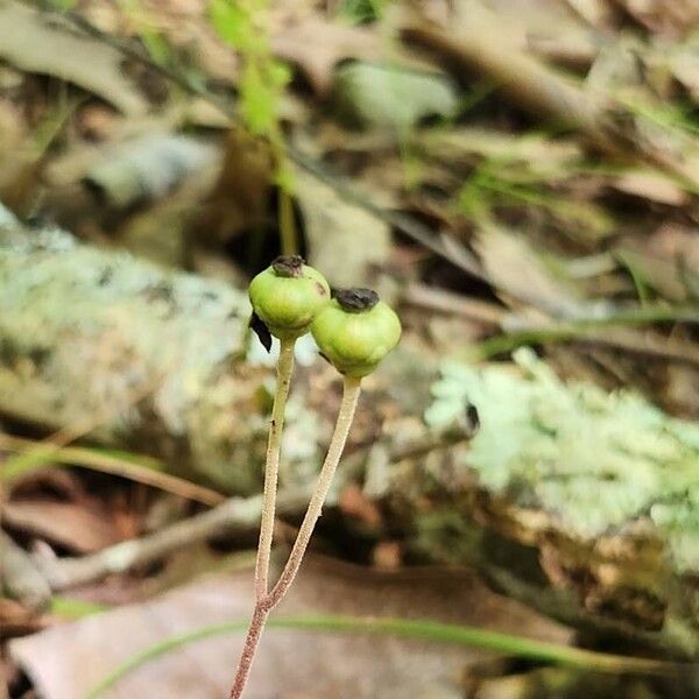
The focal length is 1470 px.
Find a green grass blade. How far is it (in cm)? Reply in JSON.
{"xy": [407, 629], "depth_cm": 15.3}
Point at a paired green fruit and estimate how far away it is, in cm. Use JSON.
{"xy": [325, 317], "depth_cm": 11.0}
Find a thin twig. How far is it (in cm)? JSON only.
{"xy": [213, 522], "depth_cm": 16.3}
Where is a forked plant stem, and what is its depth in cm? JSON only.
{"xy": [274, 466], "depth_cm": 12.1}
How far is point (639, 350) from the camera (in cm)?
18.7
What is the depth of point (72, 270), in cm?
18.7
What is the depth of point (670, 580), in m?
0.143
